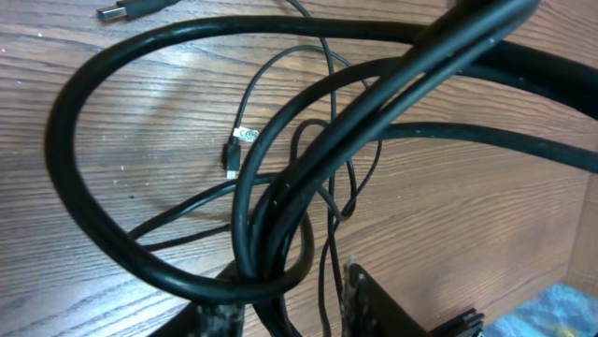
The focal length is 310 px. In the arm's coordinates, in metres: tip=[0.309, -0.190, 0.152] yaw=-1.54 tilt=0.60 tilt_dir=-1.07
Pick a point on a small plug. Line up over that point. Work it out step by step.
Small plug: at (231, 153)
Where the gripper would land: (188, 176)
Error right in the picture ≈ 0.033 m
Error up in the picture ≈ 0.016 m
Picture right, in the arm's axes = (cos(yaw), sin(yaw)) = (cos(-1.54), sin(-1.54)) = (0.031, -1.000)
Picture up, in the arm's axes = (-sin(yaw), cos(yaw)) = (1.000, 0.031)
Move = error right * picture right + error up * picture up = 0.033 * (0.031, -1.000) + 0.016 * (1.000, 0.031) = (0.017, -0.033) m
Target = tip + move = (0.309, -0.190) + (0.017, -0.033) = (0.326, -0.223) m
Length of the move = sqrt(0.017^2 + (-0.033)^2) = 0.037 m
Already lined up (within 0.02 m)? 0.037 >= 0.02, so no
